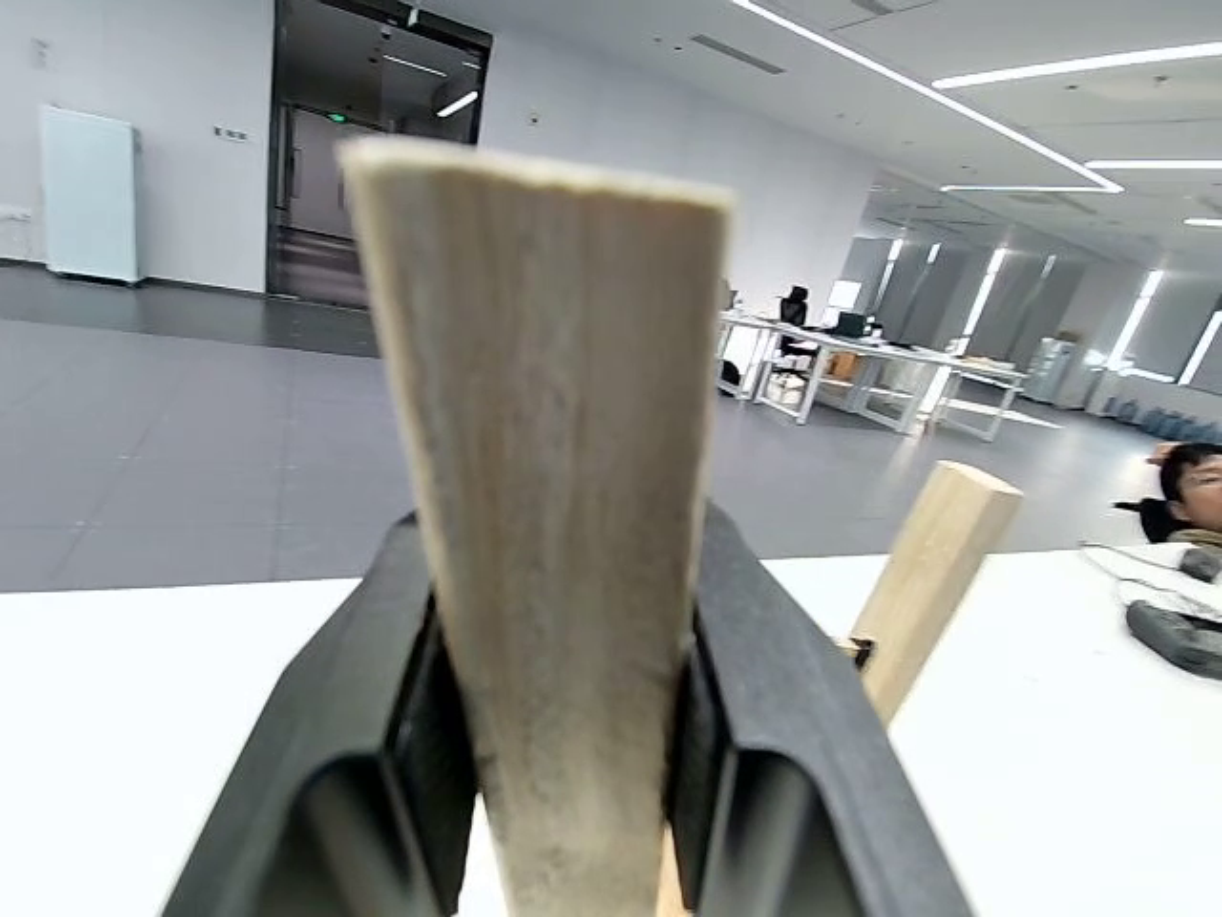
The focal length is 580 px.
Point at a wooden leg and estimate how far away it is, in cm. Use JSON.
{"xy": [545, 291], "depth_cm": 5.1}
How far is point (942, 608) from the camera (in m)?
0.20
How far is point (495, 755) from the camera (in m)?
0.07
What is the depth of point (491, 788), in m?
0.07
